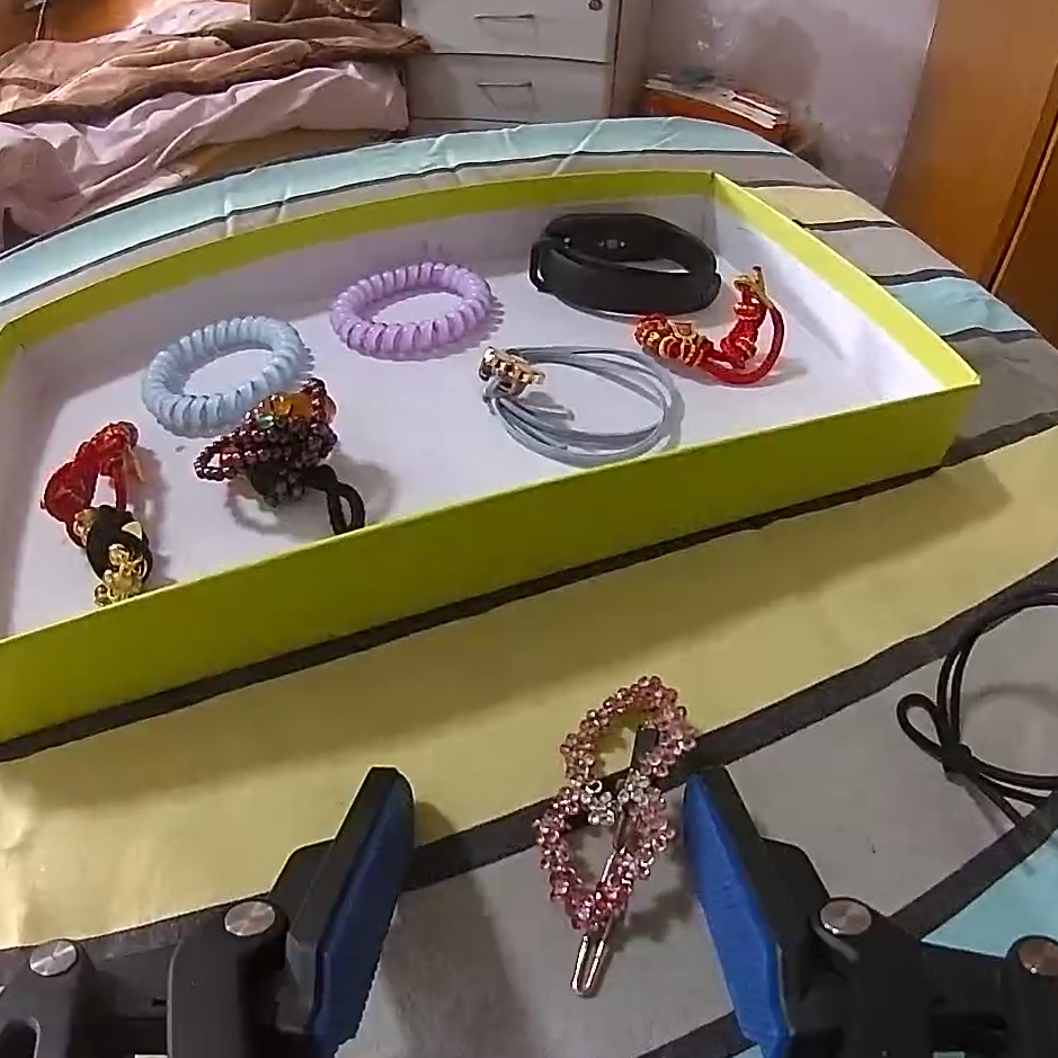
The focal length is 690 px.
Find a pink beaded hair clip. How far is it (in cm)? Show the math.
Location: (632, 800)
Edges: (542, 812), (663, 850)
Size in the image = sqrt((663 - 542)**2 + (850 - 812)**2) = 127 px
Real size ~ 2.3 cm
Depth = focal length * real size / size in the image = 690 * 2.3 / 127 = 12.5 cm
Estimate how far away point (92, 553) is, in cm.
13.5
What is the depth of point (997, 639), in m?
0.152
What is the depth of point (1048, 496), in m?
0.184
